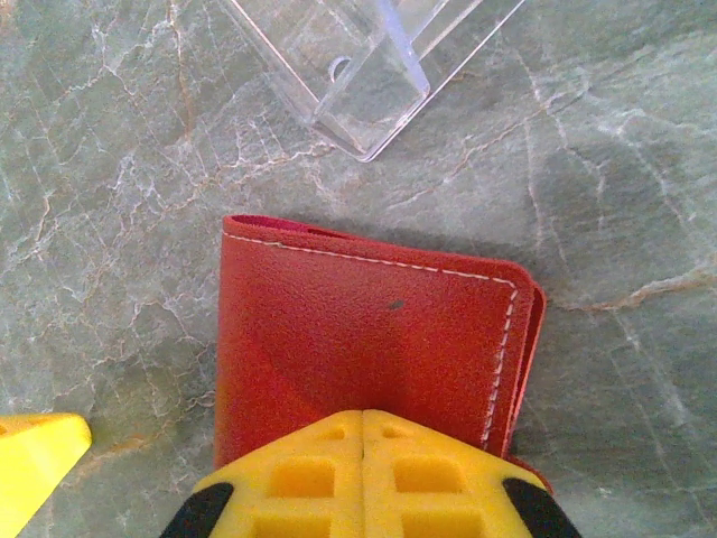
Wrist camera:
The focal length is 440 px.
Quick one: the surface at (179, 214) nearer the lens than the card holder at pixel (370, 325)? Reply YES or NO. NO
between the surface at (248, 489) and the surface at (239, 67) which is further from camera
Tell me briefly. The surface at (239, 67), by depth.
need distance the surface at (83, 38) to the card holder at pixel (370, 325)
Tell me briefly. About 138 mm, straight-line.
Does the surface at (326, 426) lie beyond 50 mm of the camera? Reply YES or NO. YES
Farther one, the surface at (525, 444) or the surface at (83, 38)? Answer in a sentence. The more distant is the surface at (83, 38).
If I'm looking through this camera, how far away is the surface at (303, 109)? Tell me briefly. 111 mm from the camera.
